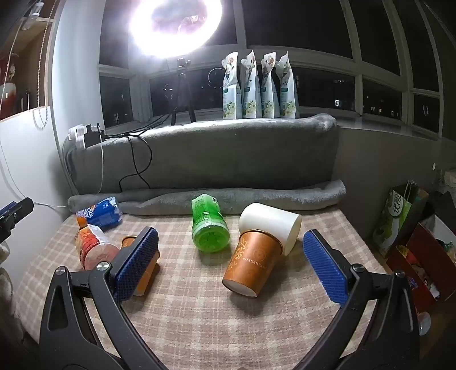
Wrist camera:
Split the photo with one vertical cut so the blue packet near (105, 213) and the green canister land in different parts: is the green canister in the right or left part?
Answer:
right
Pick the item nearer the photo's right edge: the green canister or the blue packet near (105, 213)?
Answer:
the green canister
